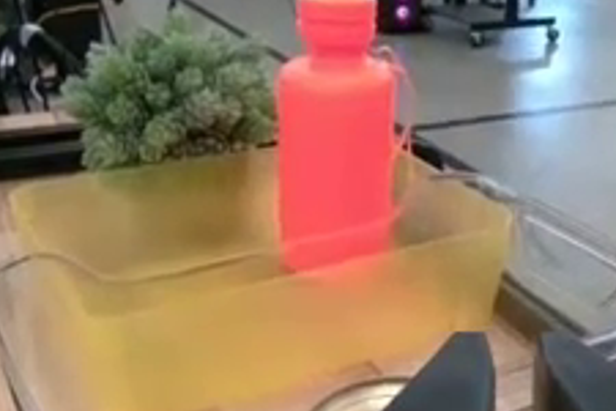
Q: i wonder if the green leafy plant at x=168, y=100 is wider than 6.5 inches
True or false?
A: false
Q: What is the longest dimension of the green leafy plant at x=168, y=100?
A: Approximately 5.2 inches.
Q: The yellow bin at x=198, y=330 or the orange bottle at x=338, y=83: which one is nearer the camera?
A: The yellow bin sits closer.
